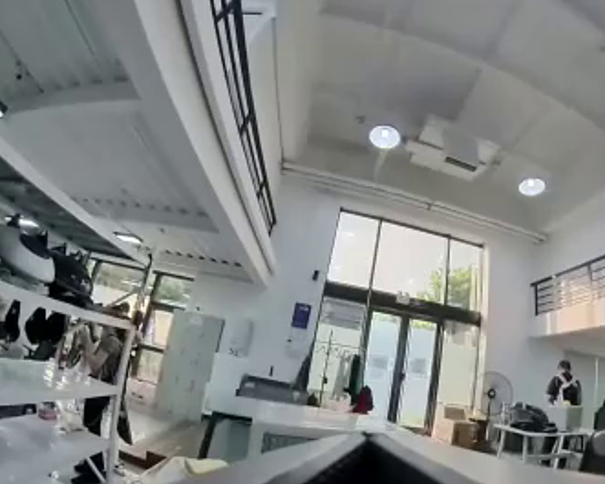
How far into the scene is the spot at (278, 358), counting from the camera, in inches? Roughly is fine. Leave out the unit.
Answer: 175
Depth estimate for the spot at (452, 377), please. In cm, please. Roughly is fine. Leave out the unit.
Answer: 431
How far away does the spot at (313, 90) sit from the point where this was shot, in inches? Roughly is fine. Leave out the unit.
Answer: 193
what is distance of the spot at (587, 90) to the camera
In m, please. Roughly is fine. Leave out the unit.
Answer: 2.74
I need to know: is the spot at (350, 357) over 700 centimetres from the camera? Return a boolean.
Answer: false
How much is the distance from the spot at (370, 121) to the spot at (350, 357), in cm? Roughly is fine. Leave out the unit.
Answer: 436
